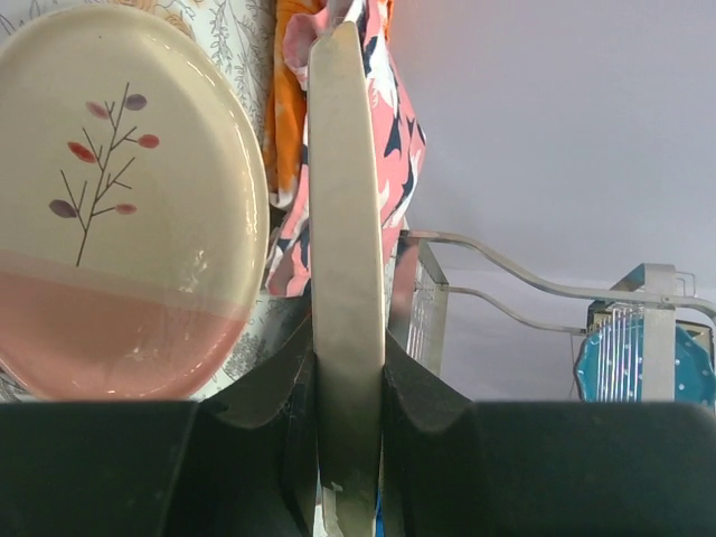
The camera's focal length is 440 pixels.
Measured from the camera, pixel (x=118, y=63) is 215 mm away.
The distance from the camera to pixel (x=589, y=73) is 532 mm.
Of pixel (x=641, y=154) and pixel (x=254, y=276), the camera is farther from pixel (x=641, y=154).
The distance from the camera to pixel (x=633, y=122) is 589 mm.
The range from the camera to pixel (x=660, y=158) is 639 mm.
